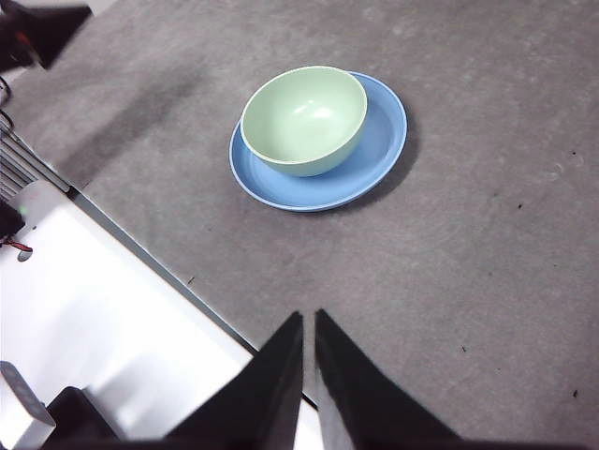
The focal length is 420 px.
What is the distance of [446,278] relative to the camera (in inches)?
14.94

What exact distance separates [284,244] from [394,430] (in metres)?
0.37

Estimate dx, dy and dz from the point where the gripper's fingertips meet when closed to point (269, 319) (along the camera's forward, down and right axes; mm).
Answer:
(274, 60, -37)

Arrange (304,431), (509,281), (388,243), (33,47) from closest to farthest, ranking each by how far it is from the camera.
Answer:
(304,431) < (509,281) < (388,243) < (33,47)

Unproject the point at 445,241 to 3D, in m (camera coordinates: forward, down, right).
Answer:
(0.397, 0.017, 0.131)

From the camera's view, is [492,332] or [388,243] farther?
[388,243]

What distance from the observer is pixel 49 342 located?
433 mm

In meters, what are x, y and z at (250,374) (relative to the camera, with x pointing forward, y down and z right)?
(0.086, 0.031, -0.012)

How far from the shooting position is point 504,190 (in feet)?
1.35

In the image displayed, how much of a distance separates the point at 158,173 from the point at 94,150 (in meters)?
0.12

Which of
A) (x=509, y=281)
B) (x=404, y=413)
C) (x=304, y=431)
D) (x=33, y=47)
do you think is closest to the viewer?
(x=404, y=413)

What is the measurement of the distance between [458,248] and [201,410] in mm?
354

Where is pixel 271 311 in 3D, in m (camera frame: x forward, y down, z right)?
(0.401, 0.084, -0.033)

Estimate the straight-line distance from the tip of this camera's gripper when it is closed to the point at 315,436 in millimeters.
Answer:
256

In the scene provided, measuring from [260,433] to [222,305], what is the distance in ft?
1.18

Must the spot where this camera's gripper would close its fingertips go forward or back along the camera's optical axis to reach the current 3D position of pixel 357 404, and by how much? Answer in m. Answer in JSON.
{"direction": "back", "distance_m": 0.048}

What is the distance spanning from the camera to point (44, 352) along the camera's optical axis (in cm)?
42.8

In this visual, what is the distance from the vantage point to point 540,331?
341 mm

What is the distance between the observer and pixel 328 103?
0.49 m

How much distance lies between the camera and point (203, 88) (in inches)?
23.39

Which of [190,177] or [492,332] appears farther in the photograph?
[190,177]

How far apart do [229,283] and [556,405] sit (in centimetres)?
29.6

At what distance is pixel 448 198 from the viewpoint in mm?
420

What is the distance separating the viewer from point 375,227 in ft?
1.38

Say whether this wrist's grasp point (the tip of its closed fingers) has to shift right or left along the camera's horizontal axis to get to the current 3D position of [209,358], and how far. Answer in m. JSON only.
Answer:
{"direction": "left", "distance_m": 0.090}

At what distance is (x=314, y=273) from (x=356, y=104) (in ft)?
0.62
